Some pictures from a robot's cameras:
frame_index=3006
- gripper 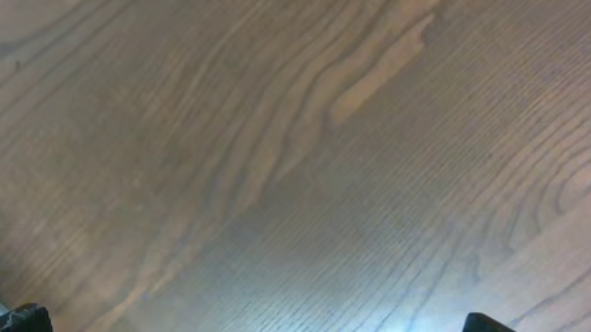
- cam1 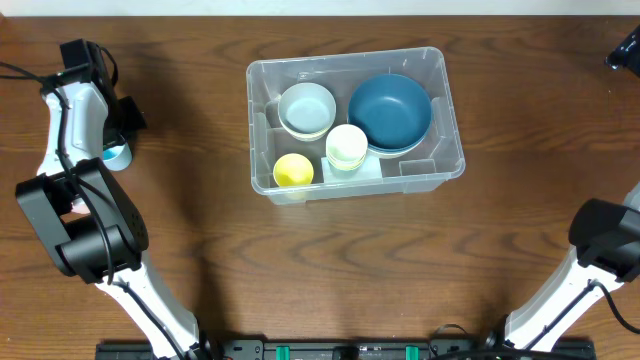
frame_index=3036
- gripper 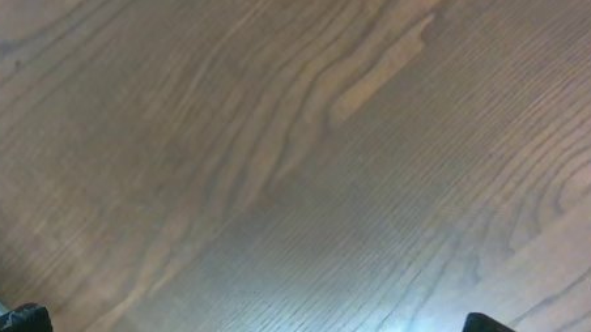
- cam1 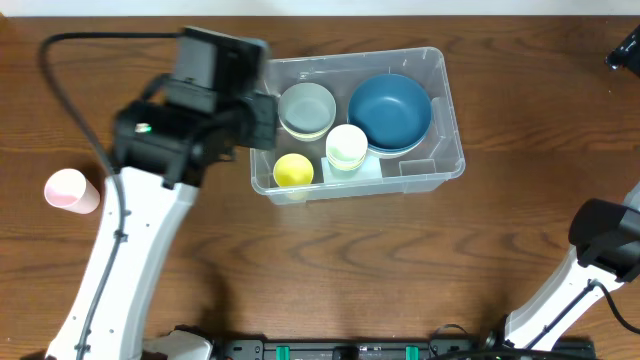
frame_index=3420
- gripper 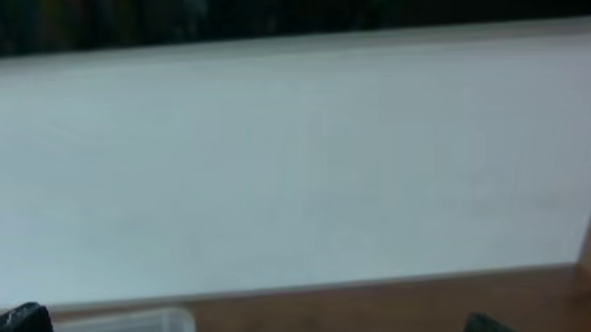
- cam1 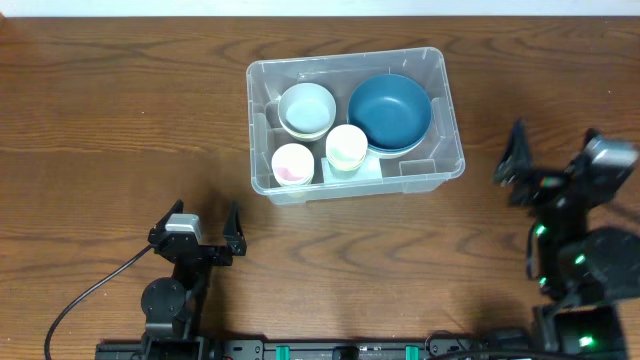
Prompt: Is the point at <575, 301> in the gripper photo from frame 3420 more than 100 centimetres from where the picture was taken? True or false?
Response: False

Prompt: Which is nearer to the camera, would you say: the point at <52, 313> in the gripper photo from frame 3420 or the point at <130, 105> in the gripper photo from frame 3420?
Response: The closer one is the point at <130, 105> in the gripper photo from frame 3420.

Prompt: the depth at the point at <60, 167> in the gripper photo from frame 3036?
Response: About 37 centimetres.

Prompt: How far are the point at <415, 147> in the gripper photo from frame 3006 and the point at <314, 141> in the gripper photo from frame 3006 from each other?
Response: approx 8 centimetres

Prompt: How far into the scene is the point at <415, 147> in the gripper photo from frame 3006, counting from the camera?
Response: 37 centimetres from the camera.

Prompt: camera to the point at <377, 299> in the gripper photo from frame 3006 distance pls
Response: That's 37 centimetres.

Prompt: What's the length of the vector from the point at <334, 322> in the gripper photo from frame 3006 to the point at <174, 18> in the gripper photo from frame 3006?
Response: Roughly 30 centimetres in a straight line.

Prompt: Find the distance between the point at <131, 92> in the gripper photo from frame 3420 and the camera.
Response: Depth: 51 centimetres.

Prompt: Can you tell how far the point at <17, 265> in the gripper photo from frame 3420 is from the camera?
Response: Estimated at 58 centimetres.

